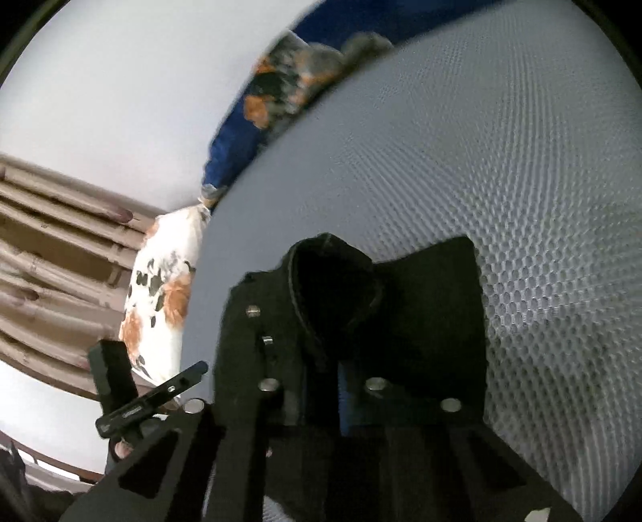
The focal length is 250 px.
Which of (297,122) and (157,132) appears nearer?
(297,122)

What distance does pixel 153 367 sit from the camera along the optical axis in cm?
60.0

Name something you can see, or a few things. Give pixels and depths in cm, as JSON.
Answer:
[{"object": "black pants", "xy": [421, 313], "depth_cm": 12.4}]

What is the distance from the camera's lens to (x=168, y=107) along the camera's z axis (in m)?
0.443

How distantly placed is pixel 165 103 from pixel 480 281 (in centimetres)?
71.8

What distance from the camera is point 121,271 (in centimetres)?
85.9

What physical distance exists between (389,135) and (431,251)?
0.125 meters

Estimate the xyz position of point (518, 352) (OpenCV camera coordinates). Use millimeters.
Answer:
(94, 39, 85)

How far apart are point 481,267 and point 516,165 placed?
2.62 inches

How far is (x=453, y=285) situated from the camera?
0.392 ft

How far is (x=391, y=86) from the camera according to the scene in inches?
8.17

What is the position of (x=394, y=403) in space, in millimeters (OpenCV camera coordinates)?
(23, 42, 67)

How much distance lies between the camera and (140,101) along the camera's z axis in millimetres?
399

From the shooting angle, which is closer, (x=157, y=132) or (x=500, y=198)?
(x=500, y=198)

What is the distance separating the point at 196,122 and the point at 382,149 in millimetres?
564

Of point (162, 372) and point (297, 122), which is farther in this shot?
point (162, 372)

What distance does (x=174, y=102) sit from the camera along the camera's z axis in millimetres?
432

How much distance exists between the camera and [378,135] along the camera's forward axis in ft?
0.668
